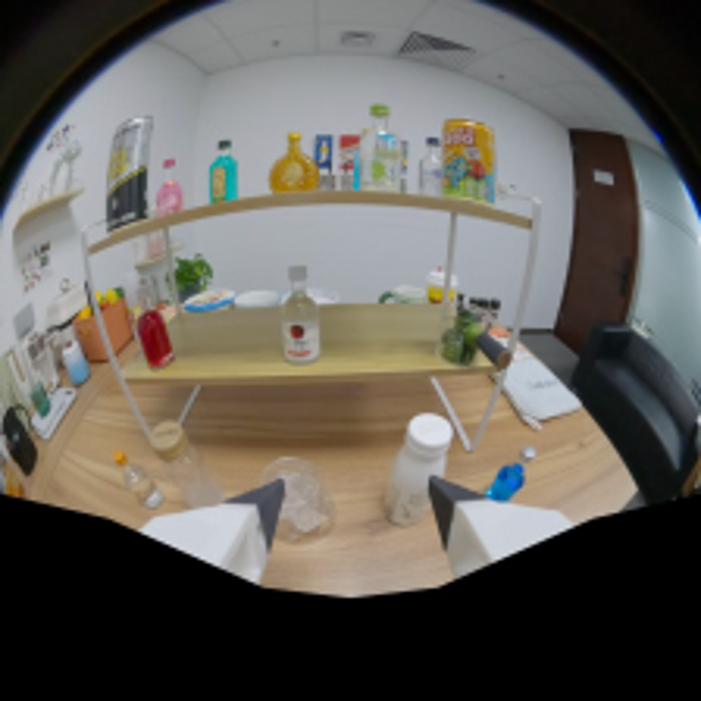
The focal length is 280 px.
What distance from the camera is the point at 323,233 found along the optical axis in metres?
1.891

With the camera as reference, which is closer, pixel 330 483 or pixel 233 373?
pixel 233 373

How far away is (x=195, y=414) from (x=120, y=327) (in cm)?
48.7

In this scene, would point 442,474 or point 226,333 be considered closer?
point 442,474

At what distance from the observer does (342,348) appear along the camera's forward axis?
12.35 inches

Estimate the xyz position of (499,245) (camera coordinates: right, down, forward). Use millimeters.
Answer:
(1306, -941, 2019)

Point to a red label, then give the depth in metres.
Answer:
[301, 352], 0.274 metres

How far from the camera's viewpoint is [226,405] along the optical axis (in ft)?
1.497

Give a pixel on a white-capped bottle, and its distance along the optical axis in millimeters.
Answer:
[417,464], 220 millimeters

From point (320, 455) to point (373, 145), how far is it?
1.251ft

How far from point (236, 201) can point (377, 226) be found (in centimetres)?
193.0

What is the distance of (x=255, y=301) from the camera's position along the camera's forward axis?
2.151ft

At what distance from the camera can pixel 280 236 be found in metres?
1.868

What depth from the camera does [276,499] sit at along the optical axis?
11.3cm

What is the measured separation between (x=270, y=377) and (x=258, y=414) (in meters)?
0.207

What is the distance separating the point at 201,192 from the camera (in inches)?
62.78

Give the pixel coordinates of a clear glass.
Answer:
(298,499)

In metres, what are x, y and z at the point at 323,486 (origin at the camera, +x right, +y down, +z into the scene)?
(-0.028, 0.139, 0.258)

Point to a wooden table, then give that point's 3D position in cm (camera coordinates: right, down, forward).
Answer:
(361, 420), at (1.8, 11.1, 43.4)

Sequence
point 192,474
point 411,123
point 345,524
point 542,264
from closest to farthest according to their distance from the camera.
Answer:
point 192,474 < point 345,524 < point 411,123 < point 542,264

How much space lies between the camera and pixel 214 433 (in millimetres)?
393
